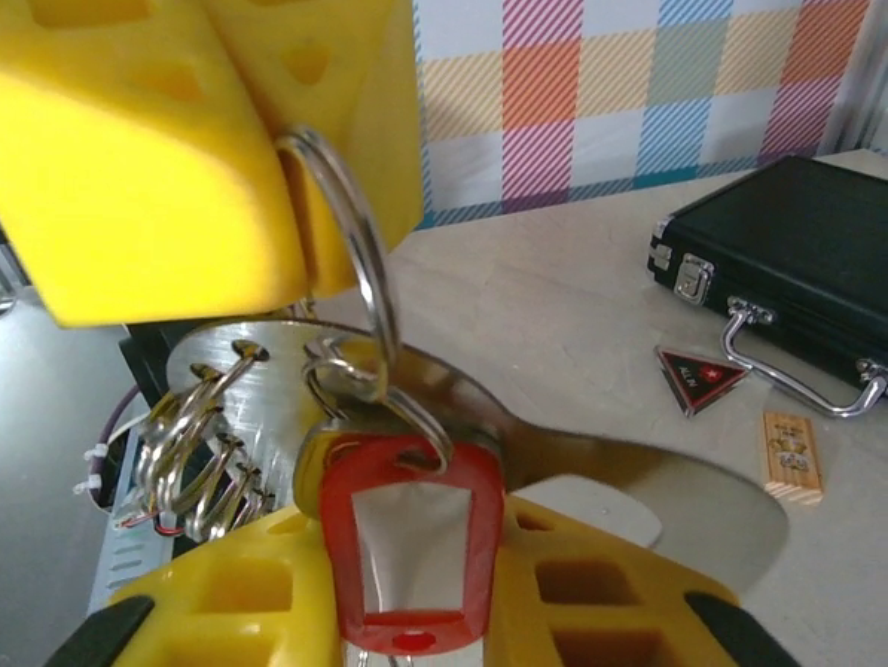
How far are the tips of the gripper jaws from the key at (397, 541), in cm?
Distance is 1.5 centimeters.

